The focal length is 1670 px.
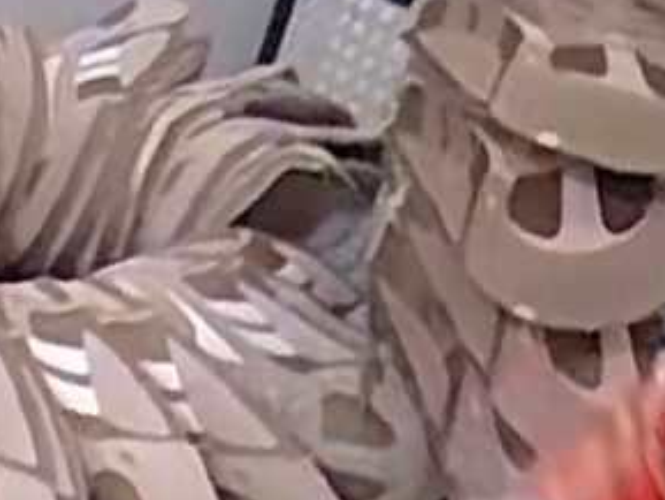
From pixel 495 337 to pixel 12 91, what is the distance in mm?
356

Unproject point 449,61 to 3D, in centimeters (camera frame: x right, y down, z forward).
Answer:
(5.9, -9.5, 85.3)

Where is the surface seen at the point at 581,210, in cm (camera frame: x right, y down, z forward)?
(11.5, -1.8, 78.7)

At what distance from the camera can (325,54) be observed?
4.613 ft

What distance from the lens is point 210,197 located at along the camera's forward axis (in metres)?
1.031

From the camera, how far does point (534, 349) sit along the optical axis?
2.784ft

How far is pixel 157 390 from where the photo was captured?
2.782ft

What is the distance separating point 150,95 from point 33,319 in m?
0.221

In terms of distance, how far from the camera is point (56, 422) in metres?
0.833

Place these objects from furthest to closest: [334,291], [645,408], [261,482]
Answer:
1. [334,291]
2. [261,482]
3. [645,408]

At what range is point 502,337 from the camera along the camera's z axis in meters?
0.846

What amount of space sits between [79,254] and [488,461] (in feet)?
0.912

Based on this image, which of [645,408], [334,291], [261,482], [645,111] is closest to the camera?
[645,408]

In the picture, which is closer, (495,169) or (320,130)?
(495,169)

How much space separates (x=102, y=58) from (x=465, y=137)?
0.315 metres

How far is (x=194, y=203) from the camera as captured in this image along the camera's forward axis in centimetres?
102.5

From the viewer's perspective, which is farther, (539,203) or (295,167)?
(295,167)

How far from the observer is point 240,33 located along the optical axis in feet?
5.558

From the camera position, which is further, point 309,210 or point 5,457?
point 309,210

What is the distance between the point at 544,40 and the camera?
81.9 centimetres

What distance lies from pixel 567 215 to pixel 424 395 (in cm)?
16.9

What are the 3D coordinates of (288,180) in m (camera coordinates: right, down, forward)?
(-0.029, -0.045, 1.087)

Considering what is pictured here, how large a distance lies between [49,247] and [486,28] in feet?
1.011
